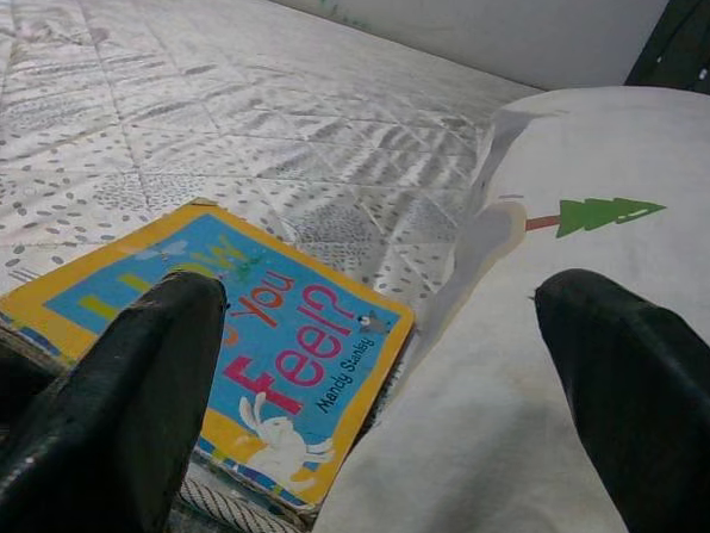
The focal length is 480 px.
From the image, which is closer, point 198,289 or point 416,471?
point 198,289

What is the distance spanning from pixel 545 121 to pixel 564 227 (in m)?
0.181

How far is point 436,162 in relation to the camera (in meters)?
0.617

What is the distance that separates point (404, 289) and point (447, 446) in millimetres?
213

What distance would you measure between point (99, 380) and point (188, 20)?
1018mm

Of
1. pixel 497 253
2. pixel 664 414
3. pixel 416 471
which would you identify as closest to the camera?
pixel 664 414

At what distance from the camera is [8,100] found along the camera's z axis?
1.482 ft

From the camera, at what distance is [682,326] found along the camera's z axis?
0.072m

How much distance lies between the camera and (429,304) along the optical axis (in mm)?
364

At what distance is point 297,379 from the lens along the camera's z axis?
0.874 ft

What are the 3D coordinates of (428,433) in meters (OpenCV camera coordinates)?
(0.026, 0.059, 0.173)

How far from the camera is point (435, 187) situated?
55.3cm

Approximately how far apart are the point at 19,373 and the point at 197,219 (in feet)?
0.536

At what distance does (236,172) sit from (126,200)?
111 millimetres

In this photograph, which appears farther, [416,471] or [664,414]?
[416,471]

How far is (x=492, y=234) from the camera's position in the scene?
0.885ft

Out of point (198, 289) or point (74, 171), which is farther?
point (74, 171)

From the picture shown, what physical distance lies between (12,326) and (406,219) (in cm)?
32.7

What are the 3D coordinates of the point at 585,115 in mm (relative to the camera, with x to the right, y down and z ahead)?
(171, -113, 360)

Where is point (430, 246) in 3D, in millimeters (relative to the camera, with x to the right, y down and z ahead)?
(68, -18, 441)

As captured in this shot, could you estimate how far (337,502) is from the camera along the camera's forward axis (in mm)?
181

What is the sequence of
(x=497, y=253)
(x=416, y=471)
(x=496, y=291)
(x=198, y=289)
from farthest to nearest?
1. (x=497, y=253)
2. (x=496, y=291)
3. (x=416, y=471)
4. (x=198, y=289)

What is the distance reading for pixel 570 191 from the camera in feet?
0.866
